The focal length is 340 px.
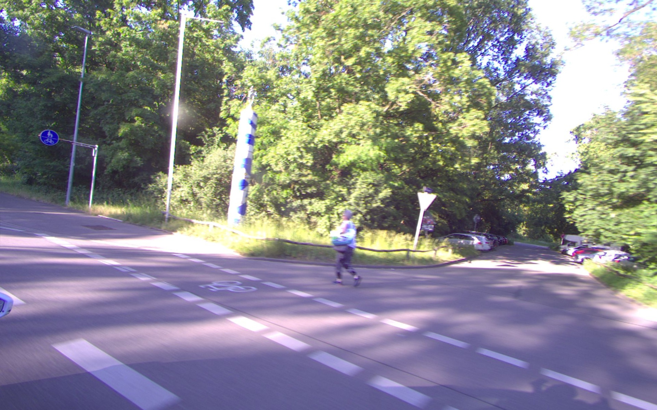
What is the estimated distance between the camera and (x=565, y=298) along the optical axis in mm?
9666

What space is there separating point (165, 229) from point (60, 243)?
12.6 ft

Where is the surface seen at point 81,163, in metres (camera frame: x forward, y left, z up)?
(20.44, 15.06, 2.93)

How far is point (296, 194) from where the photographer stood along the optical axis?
50.6 feet

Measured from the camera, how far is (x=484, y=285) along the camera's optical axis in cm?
1042

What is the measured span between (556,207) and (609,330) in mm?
54182

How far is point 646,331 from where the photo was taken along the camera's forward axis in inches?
272

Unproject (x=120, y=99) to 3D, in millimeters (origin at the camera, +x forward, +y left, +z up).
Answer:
(17054, 10594, 5589)

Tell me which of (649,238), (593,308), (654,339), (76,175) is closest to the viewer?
(654,339)

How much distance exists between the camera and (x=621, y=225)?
13.9 m

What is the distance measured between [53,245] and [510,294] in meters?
11.7

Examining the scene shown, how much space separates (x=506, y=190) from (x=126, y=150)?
40.2 metres

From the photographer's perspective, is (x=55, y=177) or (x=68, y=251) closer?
(x=68, y=251)

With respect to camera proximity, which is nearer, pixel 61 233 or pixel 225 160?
pixel 61 233

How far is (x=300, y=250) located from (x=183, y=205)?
8.56 metres

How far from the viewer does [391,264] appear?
1203 centimetres

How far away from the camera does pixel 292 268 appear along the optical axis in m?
8.93

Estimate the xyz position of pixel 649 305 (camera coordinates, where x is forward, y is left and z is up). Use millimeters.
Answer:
(9749, -9231, -2557)

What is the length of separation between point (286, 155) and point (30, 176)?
68.1ft

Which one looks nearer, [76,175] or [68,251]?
[68,251]

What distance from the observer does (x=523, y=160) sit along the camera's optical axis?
43.1m

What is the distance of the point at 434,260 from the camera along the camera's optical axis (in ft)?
47.8

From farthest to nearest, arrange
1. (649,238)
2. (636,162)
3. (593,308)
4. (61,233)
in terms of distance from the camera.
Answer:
(636,162)
(649,238)
(61,233)
(593,308)
